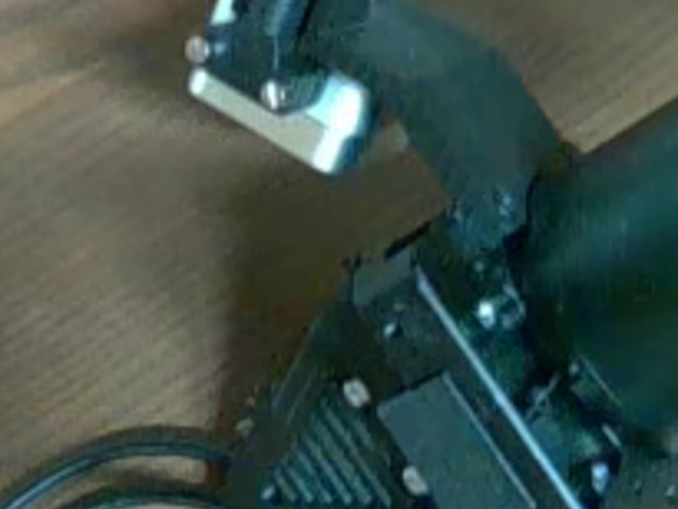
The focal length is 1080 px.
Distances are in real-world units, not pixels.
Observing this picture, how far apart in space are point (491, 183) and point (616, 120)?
13.5cm

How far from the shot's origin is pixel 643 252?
7.28 inches

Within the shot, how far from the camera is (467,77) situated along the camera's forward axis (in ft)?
0.711

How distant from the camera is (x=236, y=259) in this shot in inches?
11.58

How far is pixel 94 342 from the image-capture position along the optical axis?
0.280m

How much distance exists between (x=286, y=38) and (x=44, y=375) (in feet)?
0.389

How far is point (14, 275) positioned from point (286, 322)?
7.4cm

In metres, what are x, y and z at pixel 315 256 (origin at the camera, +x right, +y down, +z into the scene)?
(-0.008, 0.000, 0.298)

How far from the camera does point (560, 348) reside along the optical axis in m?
0.195

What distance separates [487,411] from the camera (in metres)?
0.184

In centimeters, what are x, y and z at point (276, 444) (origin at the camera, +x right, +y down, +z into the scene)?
(-1.4, 4.1, 23.3)

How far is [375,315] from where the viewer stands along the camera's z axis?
187 millimetres

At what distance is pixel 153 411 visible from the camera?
0.908 feet

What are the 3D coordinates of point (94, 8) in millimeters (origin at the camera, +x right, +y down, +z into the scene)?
(-73, -74, 313)

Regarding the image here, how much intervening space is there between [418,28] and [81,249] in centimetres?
11.6

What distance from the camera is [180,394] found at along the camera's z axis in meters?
0.279

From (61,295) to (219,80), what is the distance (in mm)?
94
